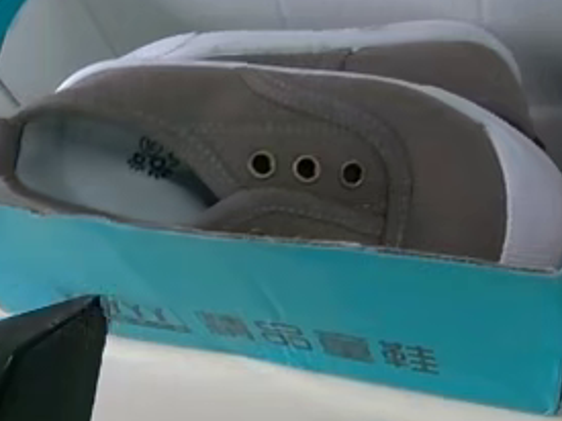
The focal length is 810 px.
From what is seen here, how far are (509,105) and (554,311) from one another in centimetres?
8.6

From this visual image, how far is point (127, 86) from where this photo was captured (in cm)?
24.5

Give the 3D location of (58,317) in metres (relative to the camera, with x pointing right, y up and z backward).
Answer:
(-0.025, -0.012, -0.091)

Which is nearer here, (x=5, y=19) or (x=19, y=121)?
(x=19, y=121)

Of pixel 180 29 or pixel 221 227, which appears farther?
pixel 180 29

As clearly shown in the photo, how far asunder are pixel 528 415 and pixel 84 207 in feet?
0.493

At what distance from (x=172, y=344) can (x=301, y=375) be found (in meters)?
0.050

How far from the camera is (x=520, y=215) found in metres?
0.221

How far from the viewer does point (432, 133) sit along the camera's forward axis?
0.232 meters

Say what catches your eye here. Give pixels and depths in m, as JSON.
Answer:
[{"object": "grey-brown shoes", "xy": [334, 142], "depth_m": 0.236}]

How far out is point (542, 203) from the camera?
22.3 centimetres

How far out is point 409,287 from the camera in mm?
199

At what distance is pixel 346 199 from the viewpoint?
237 millimetres

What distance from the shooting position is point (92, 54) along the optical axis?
342 mm

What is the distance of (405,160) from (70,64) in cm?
16.2

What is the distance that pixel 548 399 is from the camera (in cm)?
22.9

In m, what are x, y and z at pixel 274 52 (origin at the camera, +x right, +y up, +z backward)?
(-0.002, 0.050, -0.260)

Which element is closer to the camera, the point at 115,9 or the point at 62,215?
the point at 62,215
